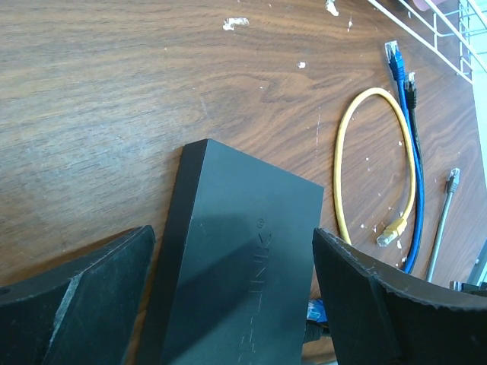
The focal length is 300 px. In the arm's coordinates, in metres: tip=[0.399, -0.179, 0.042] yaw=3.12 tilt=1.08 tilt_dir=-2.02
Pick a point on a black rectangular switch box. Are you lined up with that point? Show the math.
Black rectangular switch box: at (230, 293)
Going straight down, the gripper lands at: (227, 233)
Error right in the image: about 0.004 m
Error up in the image: about -0.030 m
Image right, in the arm's axes = (cos(yaw), sin(yaw)) = (cos(3.12), sin(3.12)) = (-1.000, 0.022)
Image up, in the arm's axes = (-sin(yaw), cos(yaw)) = (-0.022, -1.000)
Move = error right * image right + error up * image up = 0.004 * (-1.000, 0.022) + (-0.030) * (-0.022, -1.000) = (-0.003, 0.030) m
Target = tip + move = (0.399, -0.179) + (-0.003, 0.030) = (0.396, -0.149) m
Length of the move = sqrt((-0.003)^2 + 0.030^2) = 0.030 m
Lined up (within 0.02 m)? 0.030 >= 0.02, so no
